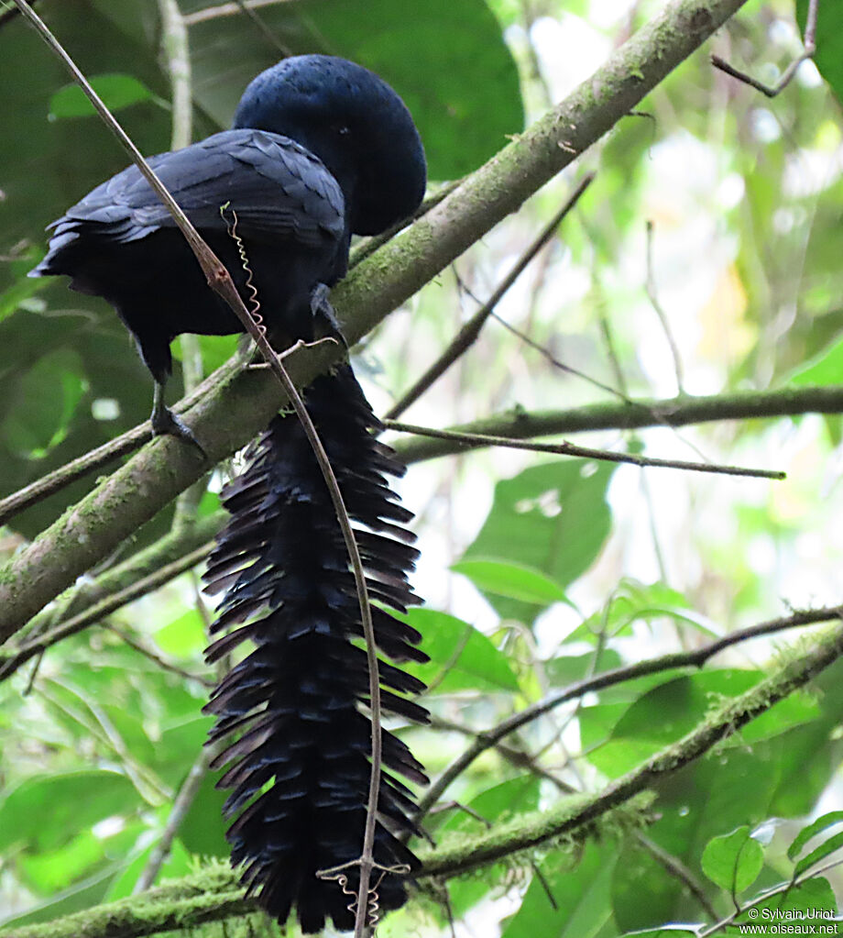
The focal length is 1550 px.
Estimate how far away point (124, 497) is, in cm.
81.5
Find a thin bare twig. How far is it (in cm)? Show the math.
Position in the image: (608, 681)
Edge pixels: (421, 801), (837, 606)
Size in pixels = √((837 - 421)² + (801 - 606)²) = 459 px
Physical size ≈ 30.0 cm
Depth = focal length × physical size / size in pixels = 1550 × 30.0 / 459 = 101.3 cm
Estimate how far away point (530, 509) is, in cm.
125.3
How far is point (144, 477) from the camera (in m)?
0.83
